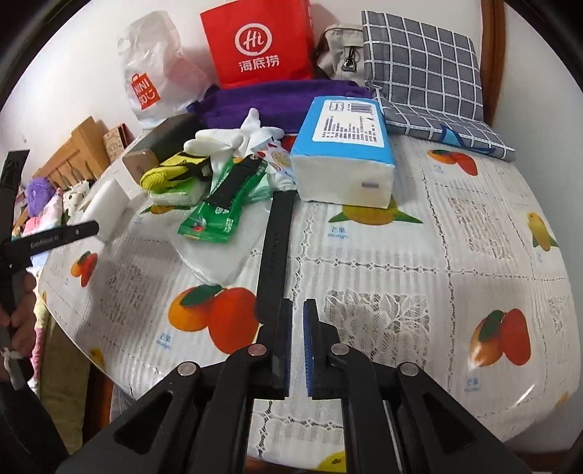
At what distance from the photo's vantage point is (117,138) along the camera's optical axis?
0.632 metres

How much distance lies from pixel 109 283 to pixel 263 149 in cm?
24.9

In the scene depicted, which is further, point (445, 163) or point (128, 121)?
point (128, 121)

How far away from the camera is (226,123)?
1.006 feet

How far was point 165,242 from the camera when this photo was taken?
212 mm

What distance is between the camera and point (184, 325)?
15.8 centimetres

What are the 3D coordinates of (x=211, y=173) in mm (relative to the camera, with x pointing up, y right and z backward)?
(91, -103, -249)

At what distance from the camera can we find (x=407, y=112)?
289 mm

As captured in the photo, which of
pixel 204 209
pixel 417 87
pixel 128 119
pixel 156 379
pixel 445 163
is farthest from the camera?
pixel 128 119

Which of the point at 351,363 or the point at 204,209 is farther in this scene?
the point at 204,209

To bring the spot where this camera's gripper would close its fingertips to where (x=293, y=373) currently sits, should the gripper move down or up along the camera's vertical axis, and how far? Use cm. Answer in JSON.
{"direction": "down", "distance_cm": 4.6}

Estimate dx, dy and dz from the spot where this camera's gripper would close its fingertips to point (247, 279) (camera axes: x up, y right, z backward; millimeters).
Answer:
(12, -40, -47)

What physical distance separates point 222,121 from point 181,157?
0.330 feet

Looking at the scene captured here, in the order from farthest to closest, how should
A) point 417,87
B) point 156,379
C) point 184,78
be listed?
point 184,78 > point 417,87 > point 156,379

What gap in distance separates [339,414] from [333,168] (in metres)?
0.184

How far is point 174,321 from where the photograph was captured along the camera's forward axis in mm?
161

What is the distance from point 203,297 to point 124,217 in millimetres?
206

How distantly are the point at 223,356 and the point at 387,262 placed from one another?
143 millimetres

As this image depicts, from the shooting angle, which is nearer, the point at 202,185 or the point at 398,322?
the point at 398,322

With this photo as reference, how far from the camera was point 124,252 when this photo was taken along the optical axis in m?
0.215

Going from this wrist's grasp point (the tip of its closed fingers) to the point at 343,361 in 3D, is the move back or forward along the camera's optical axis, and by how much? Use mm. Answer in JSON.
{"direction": "back", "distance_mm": 59}

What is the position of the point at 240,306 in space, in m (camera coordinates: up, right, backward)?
(-0.044, -0.043, -0.164)

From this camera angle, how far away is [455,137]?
0.248 metres

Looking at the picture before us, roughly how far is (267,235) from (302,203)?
5.0 centimetres

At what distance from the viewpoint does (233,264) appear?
18.6 cm

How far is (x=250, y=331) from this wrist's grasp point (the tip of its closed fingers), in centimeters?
4.7

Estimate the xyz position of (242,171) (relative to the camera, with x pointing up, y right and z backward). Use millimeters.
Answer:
(85, -59, -232)
